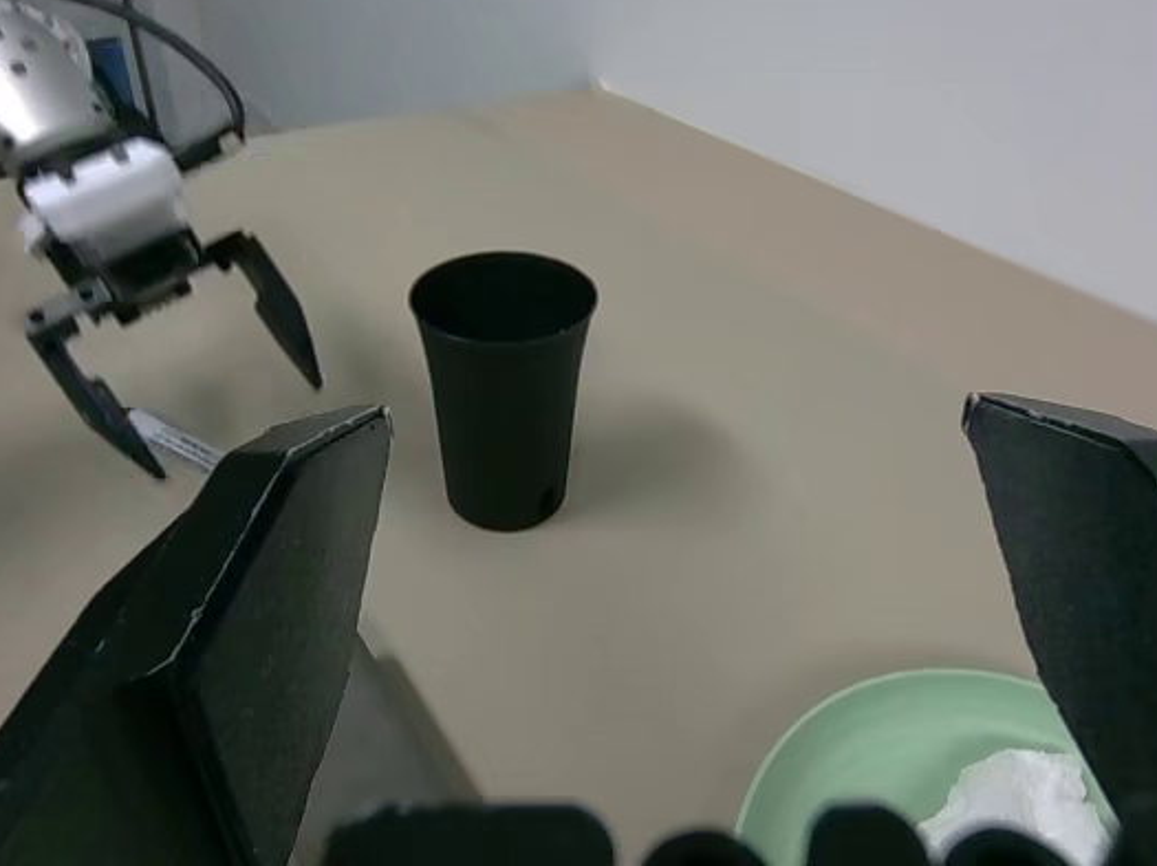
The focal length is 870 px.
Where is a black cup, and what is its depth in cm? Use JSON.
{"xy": [492, 302], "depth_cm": 41.4}
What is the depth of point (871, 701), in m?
0.318
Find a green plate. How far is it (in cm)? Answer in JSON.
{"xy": [889, 743], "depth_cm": 31.1}
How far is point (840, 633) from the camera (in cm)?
36.9
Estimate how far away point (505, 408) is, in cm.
37.6
